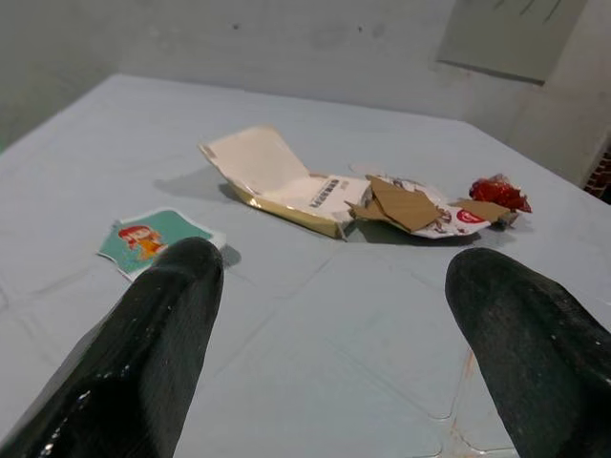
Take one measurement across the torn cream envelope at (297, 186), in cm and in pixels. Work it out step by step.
True span ≈ 14.7 cm
Endpoints: (217, 141), (352, 218)
Span in pixels = sqrt((352 - 217)^2 + (218 - 141)^2) = 155 px
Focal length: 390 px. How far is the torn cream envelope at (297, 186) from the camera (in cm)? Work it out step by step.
Depth = focal length * true span / span in pixels = 390 * 14.7 / 155 = 37.0 cm
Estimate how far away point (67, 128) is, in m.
0.447
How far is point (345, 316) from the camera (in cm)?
24.8
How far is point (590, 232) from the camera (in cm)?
46.1
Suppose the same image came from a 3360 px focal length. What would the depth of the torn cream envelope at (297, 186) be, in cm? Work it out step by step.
Depth = focal length * true span / span in pixels = 3360 * 14.7 / 155 = 318.7 cm
